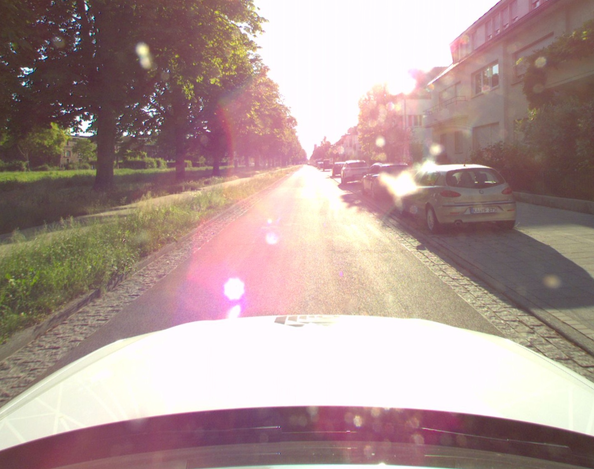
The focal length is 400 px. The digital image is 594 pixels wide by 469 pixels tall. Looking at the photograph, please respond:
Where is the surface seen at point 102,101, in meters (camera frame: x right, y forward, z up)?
(-6.40, 12.75, 4.31)

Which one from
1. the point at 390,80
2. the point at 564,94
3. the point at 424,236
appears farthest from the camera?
the point at 390,80

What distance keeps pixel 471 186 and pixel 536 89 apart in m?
9.79

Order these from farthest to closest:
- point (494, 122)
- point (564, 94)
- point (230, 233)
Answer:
point (494, 122)
point (564, 94)
point (230, 233)

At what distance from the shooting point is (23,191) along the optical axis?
15114mm

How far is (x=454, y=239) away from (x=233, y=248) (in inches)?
162

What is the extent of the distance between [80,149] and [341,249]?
7591 centimetres

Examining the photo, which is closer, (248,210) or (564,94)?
(248,210)

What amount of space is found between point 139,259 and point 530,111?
47.5ft

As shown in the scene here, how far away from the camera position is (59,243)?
6679 mm

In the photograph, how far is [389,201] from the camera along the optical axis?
48.2ft

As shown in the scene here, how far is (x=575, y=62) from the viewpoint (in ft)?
39.8

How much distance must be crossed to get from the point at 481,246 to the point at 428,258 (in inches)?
44.1

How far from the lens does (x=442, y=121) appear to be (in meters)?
25.9

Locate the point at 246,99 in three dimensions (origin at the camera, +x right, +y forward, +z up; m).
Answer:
(-2.77, 21.49, 7.42)

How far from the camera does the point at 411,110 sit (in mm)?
38488

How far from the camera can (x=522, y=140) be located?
12404 mm

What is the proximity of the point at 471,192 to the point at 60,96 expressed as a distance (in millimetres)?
11217

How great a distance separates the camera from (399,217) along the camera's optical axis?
420 inches

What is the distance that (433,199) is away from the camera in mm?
8353

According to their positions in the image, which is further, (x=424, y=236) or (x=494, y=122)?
(x=494, y=122)

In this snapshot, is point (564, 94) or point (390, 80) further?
point (390, 80)

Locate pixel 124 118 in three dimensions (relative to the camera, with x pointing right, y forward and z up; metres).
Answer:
(-8.66, 19.63, 5.77)
